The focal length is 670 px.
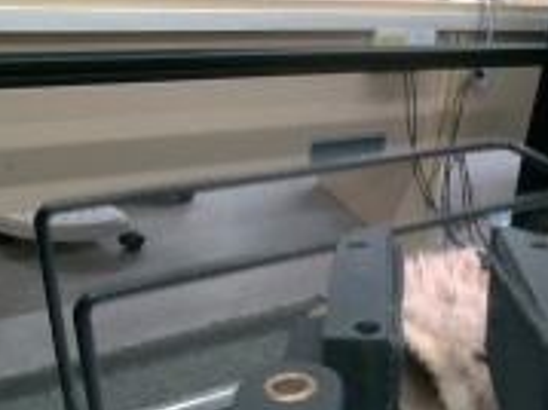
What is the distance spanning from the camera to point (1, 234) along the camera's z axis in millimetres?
1901

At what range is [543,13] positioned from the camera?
5.448 ft

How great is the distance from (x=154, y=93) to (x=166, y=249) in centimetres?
60.8

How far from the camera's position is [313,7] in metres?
1.39

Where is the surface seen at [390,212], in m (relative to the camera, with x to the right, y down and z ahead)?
(0.345, 0.023, 1.931)

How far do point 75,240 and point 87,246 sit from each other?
0.08m

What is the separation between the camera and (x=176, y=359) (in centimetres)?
147.8

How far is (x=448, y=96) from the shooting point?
1.66 metres

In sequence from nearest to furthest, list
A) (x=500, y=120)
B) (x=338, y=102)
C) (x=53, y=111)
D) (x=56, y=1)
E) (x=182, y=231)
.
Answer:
(x=56, y=1)
(x=53, y=111)
(x=338, y=102)
(x=500, y=120)
(x=182, y=231)

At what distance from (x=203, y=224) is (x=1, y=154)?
2.542ft

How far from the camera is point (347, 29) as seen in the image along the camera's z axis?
1.44 m

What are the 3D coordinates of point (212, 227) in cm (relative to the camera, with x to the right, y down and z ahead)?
(-17.1, 7.1, 200.6)

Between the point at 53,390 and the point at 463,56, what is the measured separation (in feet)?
3.41

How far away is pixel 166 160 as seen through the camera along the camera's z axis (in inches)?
57.34

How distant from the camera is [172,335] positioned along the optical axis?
1.55 m

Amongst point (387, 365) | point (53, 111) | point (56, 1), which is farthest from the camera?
point (53, 111)

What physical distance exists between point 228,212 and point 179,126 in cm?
69.5

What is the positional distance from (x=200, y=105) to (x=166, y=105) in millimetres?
71

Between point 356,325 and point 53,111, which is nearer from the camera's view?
point 356,325

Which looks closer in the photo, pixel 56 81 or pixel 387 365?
pixel 387 365

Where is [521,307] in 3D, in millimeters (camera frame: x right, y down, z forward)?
(32, 13, 83)

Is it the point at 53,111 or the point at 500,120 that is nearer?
the point at 53,111

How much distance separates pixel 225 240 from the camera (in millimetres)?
1947
